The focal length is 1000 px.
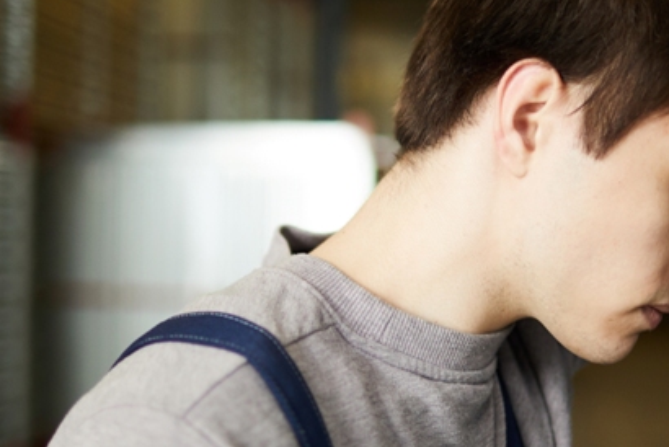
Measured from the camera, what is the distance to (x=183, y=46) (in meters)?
9.49

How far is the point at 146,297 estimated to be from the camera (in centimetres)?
693

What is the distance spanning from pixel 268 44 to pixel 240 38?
1531 mm

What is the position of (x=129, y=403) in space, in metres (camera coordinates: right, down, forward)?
(-0.23, 0.20, 1.15)

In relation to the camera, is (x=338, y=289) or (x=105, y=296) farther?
(x=105, y=296)

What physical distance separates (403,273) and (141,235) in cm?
571

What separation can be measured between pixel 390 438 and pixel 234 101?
28.9 feet

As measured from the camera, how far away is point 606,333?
1.38 metres

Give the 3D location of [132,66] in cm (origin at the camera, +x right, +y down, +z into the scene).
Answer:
(-162, -127, 817)

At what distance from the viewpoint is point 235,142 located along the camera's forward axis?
6702 mm

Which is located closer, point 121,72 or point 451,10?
point 451,10

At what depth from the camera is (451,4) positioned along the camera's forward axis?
1.54m

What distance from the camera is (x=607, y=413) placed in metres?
9.60

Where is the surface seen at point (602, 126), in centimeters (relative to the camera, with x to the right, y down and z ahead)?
(36, -13, 132)

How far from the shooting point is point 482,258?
1418 mm

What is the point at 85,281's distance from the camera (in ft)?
23.3

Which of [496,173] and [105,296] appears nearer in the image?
[496,173]

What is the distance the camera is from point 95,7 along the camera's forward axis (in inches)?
296

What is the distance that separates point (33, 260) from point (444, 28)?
6169 millimetres

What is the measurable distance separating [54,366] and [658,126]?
6.47m

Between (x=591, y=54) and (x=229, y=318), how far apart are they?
61 cm
